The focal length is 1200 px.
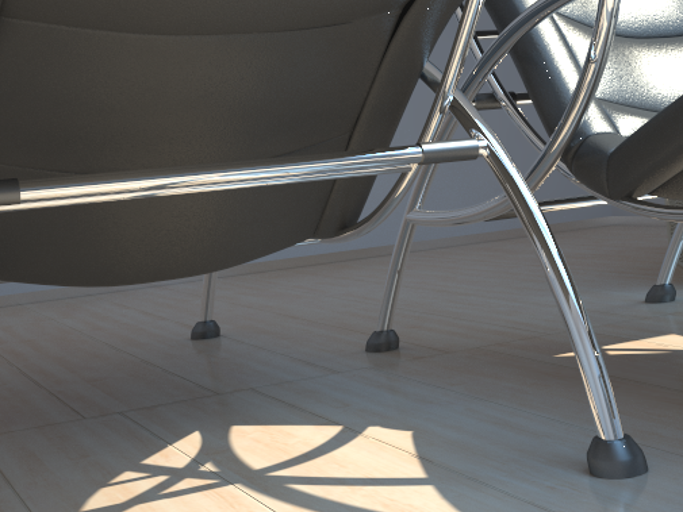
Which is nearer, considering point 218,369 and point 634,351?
point 634,351

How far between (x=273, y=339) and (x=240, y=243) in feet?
3.29

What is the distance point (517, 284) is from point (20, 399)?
5.26 feet

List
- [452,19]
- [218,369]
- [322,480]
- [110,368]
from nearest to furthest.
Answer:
1. [322,480]
2. [218,369]
3. [110,368]
4. [452,19]

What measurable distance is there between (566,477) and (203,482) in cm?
50

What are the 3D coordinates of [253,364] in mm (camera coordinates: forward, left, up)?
(2596, 187, -231)

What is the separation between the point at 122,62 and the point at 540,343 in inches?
49.7

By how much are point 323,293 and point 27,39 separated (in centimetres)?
238

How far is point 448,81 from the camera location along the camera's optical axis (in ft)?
5.38

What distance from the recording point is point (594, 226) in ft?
17.7

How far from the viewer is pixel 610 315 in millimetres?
2771

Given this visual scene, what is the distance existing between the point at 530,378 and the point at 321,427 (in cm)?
43

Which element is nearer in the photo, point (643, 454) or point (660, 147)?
point (643, 454)

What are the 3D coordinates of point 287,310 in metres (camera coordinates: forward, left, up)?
(3.48, 0.15, -0.15)

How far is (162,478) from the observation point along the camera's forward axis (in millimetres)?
1706

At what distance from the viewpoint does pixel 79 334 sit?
3.39 metres

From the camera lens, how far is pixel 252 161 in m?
1.54

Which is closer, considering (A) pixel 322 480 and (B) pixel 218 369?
(A) pixel 322 480

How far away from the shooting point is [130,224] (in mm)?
1803

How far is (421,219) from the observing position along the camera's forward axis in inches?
92.1

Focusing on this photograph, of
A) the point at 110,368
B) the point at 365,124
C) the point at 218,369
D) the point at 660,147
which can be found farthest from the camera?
the point at 110,368

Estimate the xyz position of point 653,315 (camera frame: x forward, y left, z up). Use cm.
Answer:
(271, -71, -14)

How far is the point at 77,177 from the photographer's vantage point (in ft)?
4.77
